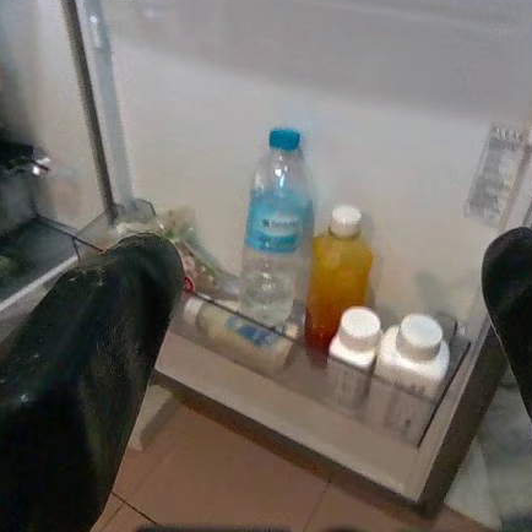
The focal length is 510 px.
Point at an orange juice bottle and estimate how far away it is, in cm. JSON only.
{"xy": [338, 275], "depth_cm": 50.2}
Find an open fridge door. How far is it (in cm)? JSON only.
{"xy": [331, 54], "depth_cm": 44.9}
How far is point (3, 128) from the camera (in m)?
0.72
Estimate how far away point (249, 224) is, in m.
0.54
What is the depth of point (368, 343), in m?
0.48
